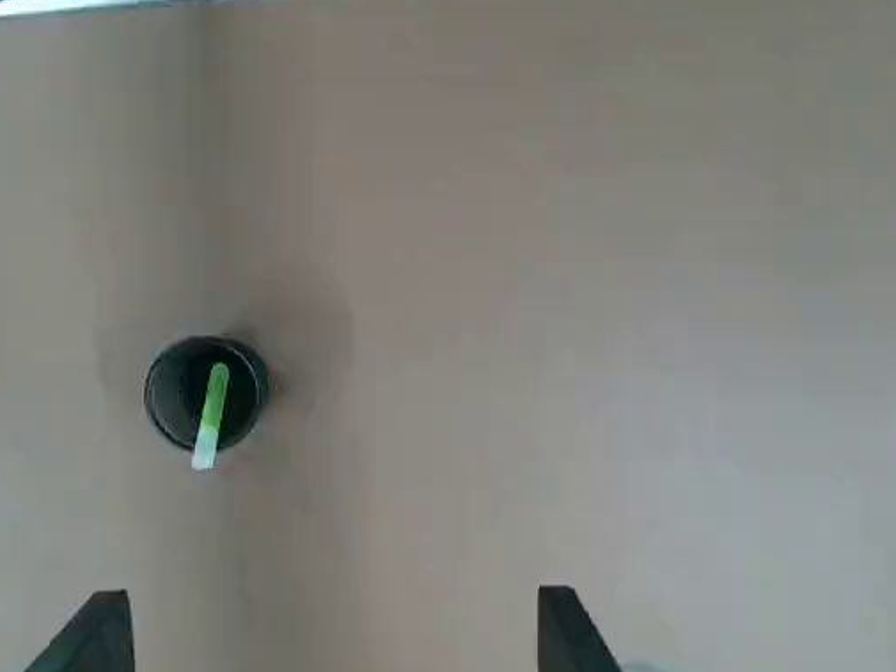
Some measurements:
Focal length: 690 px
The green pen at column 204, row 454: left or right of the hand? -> Left
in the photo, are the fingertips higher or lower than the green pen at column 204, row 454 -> Lower
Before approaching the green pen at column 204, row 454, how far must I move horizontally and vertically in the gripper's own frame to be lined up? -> Left 12.3 cm and down 6.5 cm
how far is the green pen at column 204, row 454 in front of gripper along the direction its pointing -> 35.4 cm
